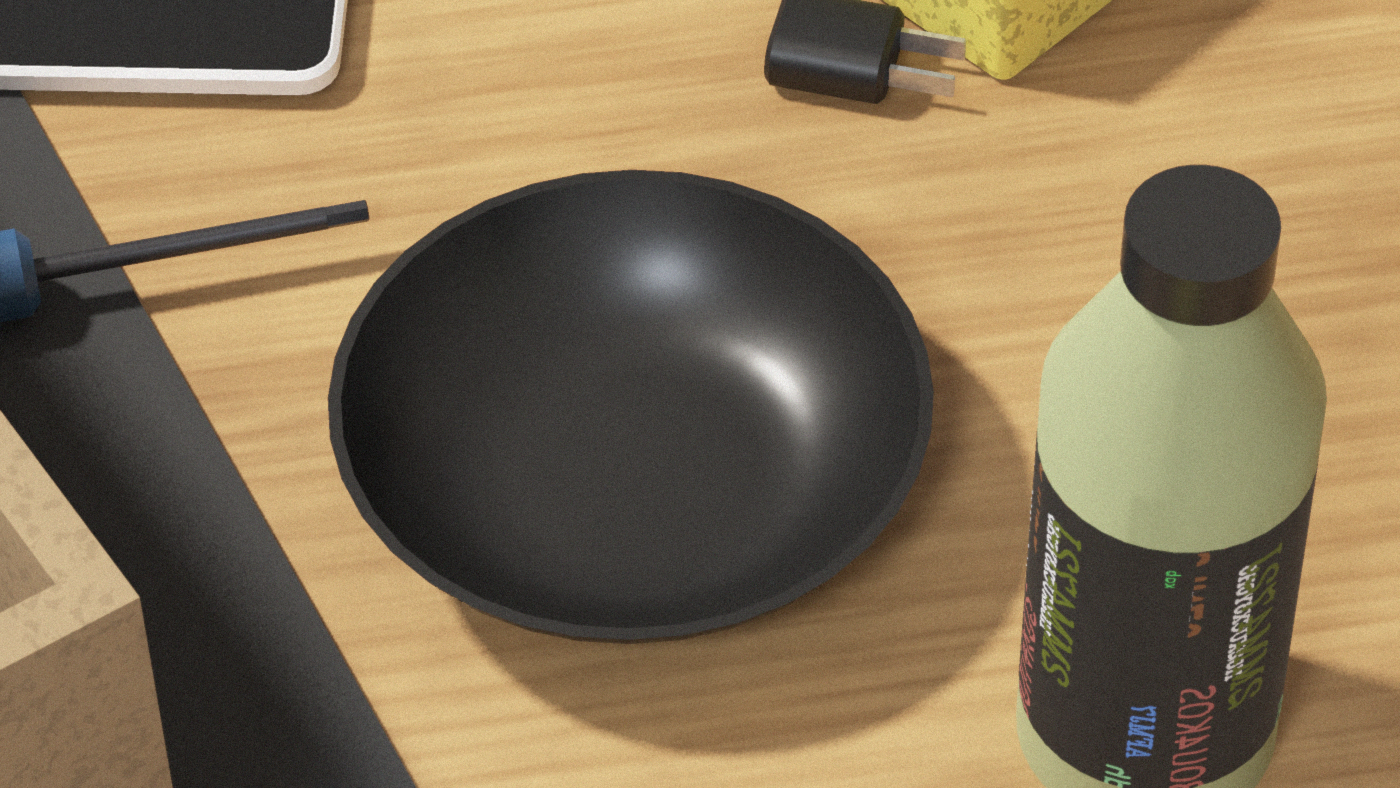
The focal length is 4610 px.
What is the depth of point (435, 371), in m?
1.058
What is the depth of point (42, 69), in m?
1.123
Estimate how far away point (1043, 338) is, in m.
1.079
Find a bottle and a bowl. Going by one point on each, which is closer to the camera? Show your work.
Bottle: at (1170, 502), depth: about 90.3 cm
Bowl: at (630, 405), depth: about 106.2 cm
Depths: 90.3 < 106.2
Answer: bottle
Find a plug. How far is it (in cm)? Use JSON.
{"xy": [852, 50], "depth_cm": 111.7}
